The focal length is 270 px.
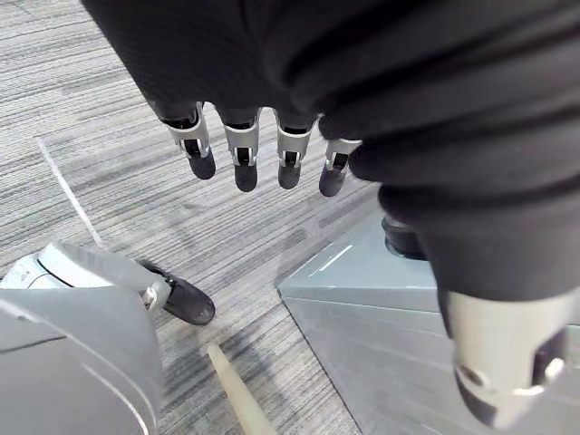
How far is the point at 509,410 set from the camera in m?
0.110

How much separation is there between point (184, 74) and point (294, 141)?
7.9 cm

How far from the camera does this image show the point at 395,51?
0.150 feet

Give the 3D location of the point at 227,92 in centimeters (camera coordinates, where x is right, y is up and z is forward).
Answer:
(-2.1, 4.0, 8.3)

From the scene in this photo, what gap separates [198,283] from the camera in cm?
56.1

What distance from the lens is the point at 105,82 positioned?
55.4 cm

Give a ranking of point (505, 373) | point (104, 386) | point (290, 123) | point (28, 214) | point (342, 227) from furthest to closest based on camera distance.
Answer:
point (342, 227) > point (28, 214) > point (104, 386) > point (290, 123) > point (505, 373)

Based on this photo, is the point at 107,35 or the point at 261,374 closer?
the point at 107,35

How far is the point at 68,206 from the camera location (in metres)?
0.501

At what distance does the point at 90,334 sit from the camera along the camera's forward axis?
0.177 metres

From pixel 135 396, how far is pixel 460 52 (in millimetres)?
235

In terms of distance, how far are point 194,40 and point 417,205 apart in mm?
64

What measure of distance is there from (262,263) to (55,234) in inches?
15.00

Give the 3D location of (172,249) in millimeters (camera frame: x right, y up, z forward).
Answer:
(-253, -47, 553)

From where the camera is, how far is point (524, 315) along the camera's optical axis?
7.4cm

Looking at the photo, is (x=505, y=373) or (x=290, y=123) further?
(x=290, y=123)

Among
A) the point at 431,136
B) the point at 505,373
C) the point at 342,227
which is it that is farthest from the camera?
the point at 342,227

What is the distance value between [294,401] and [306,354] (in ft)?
0.319

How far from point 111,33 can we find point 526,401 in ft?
0.590

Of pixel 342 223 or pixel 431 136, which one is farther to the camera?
pixel 342 223

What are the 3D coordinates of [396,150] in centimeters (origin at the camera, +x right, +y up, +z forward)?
(2.1, 1.6, 5.9)

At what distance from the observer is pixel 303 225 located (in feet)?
2.194

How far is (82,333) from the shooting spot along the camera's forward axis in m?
0.172
